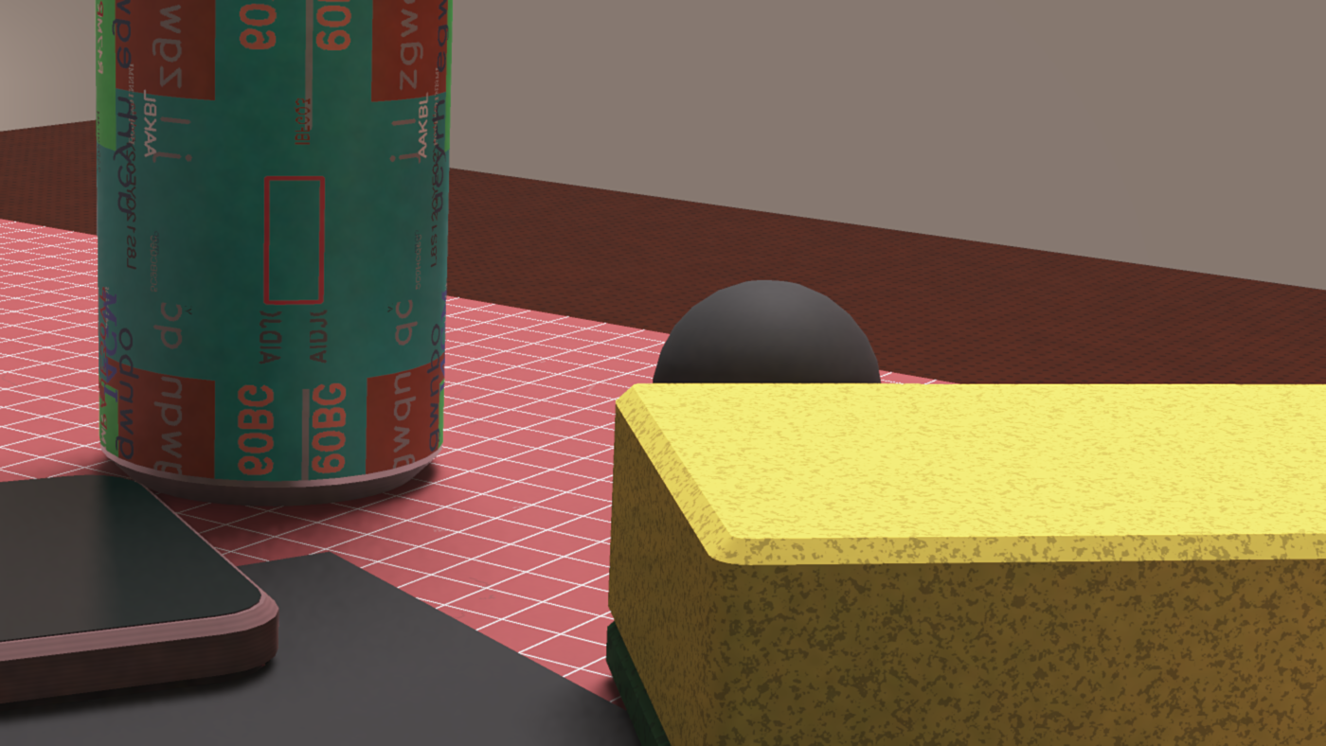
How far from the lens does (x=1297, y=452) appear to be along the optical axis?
28.2 cm

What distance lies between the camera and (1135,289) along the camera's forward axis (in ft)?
15.10

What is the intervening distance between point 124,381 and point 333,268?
0.04 m

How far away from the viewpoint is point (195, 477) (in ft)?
1.22

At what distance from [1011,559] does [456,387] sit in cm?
22.2

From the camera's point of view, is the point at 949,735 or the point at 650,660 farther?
the point at 650,660

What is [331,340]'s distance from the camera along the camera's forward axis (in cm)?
36.8

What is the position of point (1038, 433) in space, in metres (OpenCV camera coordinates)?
(0.042, 0.007, 0.286)

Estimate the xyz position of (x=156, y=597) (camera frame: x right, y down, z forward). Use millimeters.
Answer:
(-60, 27, 301)

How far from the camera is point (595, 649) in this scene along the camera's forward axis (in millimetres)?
319

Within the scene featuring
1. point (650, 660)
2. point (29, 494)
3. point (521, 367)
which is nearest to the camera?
point (650, 660)

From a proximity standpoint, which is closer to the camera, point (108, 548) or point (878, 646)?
point (878, 646)

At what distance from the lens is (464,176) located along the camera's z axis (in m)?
5.59

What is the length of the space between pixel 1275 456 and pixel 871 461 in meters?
0.05

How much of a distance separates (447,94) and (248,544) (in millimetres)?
75

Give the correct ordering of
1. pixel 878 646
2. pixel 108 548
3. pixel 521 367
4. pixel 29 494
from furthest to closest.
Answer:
1. pixel 521 367
2. pixel 29 494
3. pixel 108 548
4. pixel 878 646

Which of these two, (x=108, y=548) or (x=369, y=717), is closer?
(x=369, y=717)

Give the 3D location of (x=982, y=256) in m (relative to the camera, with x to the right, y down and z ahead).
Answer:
(0.615, -0.225, 4.874)

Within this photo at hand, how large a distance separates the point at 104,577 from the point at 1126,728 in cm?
12.8

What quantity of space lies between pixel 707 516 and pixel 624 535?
44 millimetres

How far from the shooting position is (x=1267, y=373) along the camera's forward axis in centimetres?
395.4

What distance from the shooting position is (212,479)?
371 mm

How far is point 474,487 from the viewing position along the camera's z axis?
0.39 meters
